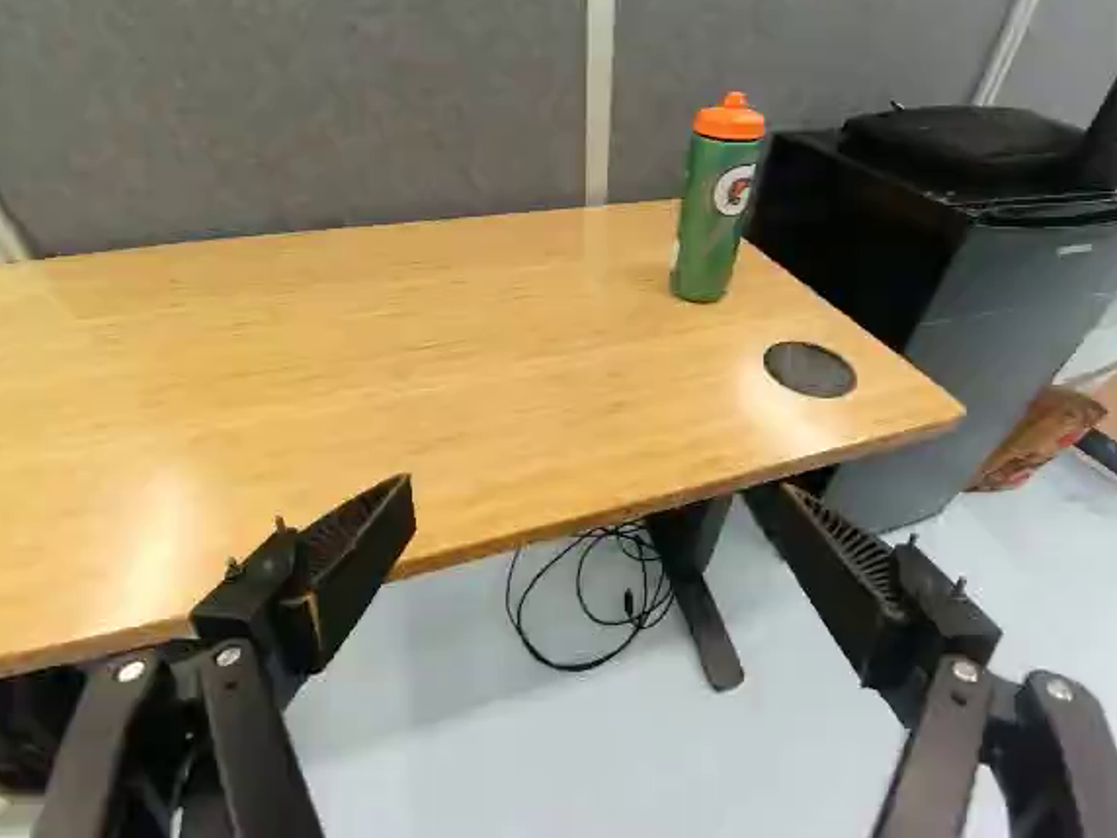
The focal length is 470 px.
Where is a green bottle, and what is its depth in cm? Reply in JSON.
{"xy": [729, 129], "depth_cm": 45.9}
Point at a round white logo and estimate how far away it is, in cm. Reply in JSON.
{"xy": [735, 182], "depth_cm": 49.0}
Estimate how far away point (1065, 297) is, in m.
0.74
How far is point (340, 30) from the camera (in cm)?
60.3
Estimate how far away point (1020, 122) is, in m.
0.73
